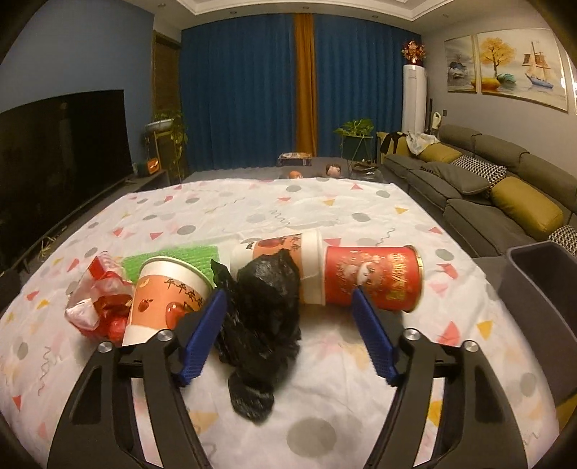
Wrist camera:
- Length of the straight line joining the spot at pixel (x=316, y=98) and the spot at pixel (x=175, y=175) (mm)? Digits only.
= 2090
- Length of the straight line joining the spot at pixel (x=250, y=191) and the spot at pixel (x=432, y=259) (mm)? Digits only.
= 370
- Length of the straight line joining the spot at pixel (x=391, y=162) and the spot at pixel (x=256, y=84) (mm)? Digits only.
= 2046
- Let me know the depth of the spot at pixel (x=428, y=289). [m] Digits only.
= 0.208
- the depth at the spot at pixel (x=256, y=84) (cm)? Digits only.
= 252.6
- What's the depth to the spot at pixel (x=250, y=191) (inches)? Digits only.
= 18.4
